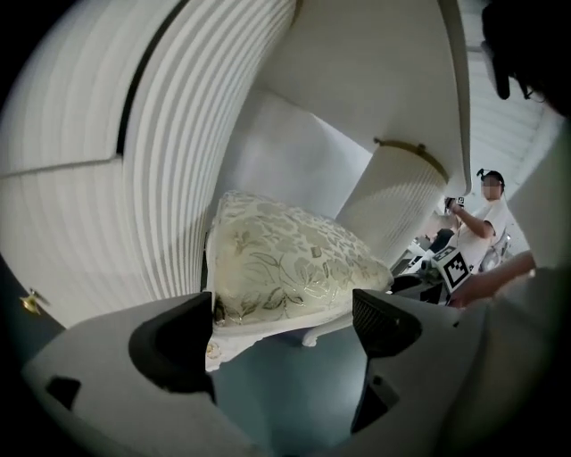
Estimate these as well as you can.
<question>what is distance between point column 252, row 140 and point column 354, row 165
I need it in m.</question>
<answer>~0.529 meters</answer>
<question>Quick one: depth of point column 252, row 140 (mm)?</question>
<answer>Approximately 435 millimeters.</answer>
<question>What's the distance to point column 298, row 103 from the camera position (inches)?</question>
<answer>Close to 15.2 inches.</answer>
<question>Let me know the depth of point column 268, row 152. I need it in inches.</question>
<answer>18.8 inches.</answer>
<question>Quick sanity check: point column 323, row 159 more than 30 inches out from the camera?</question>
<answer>no</answer>
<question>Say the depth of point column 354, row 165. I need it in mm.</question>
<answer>I'd say 639 millimeters.</answer>
